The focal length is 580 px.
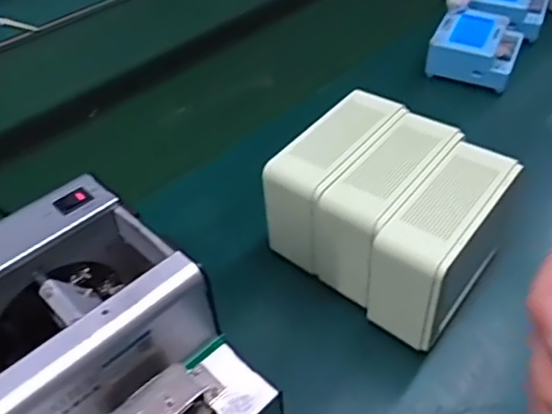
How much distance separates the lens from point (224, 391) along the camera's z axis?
0.347m

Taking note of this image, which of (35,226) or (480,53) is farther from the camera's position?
(480,53)

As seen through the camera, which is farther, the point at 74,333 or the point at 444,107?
the point at 444,107

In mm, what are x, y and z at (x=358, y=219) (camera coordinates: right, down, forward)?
(58, 9, 411)

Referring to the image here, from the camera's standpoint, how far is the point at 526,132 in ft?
2.142

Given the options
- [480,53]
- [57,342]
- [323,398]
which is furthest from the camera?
[480,53]

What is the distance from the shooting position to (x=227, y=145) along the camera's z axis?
0.747 metres

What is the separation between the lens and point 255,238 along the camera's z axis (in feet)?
1.698

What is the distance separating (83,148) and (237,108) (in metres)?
0.189

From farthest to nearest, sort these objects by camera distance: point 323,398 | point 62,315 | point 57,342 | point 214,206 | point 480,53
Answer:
point 480,53 > point 214,206 > point 323,398 > point 62,315 > point 57,342

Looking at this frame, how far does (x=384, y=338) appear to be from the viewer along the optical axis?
1.486 feet

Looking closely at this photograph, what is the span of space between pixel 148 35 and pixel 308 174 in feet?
2.543

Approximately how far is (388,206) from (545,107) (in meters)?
0.472

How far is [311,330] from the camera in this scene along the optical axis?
454 mm

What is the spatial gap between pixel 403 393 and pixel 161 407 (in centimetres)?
19.2

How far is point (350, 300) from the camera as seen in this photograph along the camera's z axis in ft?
1.551

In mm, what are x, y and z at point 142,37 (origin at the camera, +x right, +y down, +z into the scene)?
(-246, -315, 1105)

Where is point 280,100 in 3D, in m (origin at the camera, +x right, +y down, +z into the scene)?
(0.006, -0.138, 0.759)

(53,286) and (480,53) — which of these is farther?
(480,53)

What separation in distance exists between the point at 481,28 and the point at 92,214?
537 mm

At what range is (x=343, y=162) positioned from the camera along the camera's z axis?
449 mm

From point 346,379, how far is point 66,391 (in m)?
0.212

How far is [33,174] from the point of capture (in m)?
0.683
